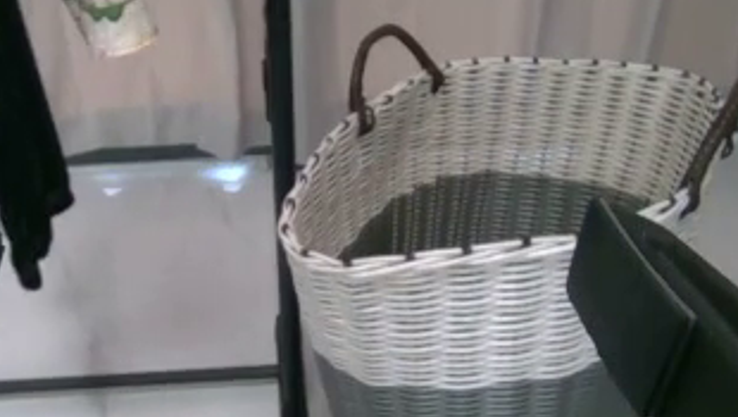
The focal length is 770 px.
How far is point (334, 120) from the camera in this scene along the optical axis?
164.1cm

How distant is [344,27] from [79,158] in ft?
2.045

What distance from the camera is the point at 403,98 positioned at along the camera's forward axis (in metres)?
0.857

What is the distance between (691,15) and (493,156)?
0.900m

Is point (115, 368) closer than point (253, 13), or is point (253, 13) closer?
point (115, 368)

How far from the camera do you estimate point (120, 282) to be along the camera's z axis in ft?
4.186

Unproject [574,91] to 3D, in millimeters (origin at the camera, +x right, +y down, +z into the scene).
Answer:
(229, -133, 949)

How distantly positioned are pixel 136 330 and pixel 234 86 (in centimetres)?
59.3

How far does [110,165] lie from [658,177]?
42.89 inches

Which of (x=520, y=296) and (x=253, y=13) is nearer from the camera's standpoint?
(x=520, y=296)

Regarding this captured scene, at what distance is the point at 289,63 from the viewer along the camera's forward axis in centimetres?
79.1

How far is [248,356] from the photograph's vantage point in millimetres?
1144

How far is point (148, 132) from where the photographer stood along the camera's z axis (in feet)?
5.354

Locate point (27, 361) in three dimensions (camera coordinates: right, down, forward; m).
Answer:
(-0.520, 0.232, 1.098)

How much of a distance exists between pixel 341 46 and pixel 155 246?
559mm

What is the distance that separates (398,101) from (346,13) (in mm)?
775

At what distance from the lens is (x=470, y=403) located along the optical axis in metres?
0.663

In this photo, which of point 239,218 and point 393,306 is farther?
point 239,218

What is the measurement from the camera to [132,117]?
162.4 centimetres

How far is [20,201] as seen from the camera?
762 millimetres

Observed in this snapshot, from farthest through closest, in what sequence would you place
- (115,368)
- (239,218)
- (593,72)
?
(239,218) > (115,368) > (593,72)

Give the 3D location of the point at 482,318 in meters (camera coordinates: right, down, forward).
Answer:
(0.083, 0.084, 0.610)

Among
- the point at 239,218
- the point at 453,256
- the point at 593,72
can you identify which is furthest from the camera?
the point at 239,218
